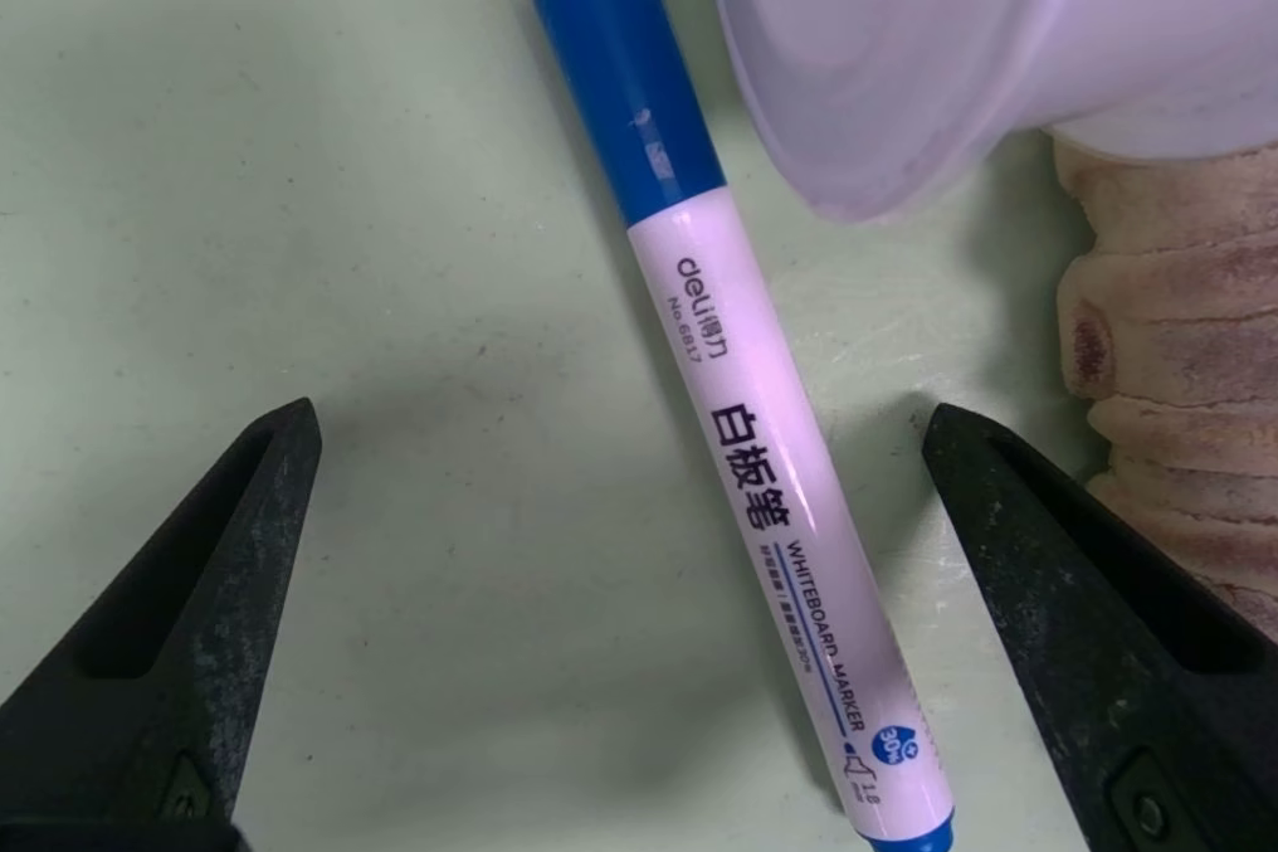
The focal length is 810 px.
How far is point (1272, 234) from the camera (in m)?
0.089
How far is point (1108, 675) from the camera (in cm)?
8.1
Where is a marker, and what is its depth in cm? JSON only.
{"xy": [770, 466], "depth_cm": 11.5}
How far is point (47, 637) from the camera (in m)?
0.137
